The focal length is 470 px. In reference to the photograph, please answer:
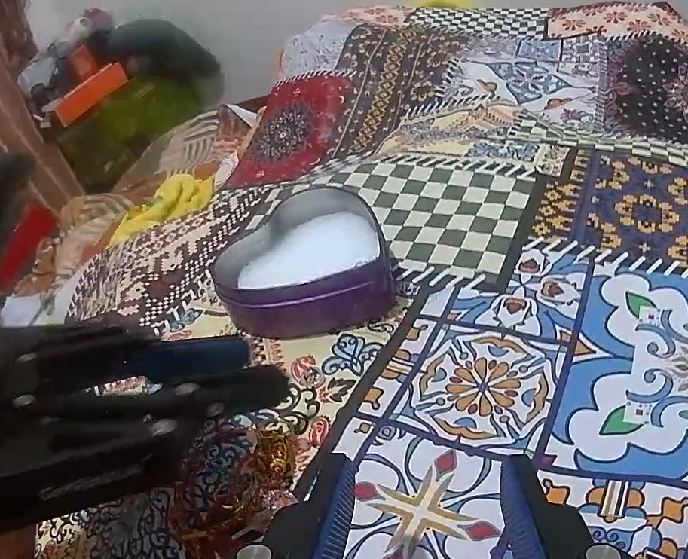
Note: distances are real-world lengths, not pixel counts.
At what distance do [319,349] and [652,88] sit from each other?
22.65 inches

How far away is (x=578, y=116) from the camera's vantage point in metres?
0.495

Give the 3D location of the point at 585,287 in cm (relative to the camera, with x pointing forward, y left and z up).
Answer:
(21.8, -12.3, -0.1)

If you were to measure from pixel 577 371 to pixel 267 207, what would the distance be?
10.36 inches

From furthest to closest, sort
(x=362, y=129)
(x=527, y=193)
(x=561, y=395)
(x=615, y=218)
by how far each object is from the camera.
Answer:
(x=362, y=129), (x=527, y=193), (x=615, y=218), (x=561, y=395)

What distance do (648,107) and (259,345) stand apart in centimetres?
54.8

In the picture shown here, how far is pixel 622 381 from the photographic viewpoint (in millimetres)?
171

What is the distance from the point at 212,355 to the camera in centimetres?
20.5

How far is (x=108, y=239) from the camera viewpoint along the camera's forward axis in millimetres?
894

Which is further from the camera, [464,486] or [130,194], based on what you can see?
[130,194]

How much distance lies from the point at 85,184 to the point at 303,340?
6.280 feet

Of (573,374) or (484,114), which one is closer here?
(573,374)

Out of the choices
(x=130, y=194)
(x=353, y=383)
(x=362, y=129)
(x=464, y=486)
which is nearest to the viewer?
(x=464, y=486)

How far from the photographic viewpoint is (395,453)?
0.176 meters

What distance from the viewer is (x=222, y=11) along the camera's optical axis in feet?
4.962

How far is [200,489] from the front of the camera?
18.9 cm

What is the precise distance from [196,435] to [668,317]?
0.709ft

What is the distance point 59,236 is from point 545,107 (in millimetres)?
1060

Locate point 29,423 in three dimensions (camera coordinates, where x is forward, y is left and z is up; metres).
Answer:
(0.117, 0.101, -0.039)

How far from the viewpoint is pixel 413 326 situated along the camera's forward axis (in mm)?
235

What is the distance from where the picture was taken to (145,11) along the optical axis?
1.570 metres

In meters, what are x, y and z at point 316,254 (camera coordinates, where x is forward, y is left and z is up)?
(0.269, 0.016, 0.015)
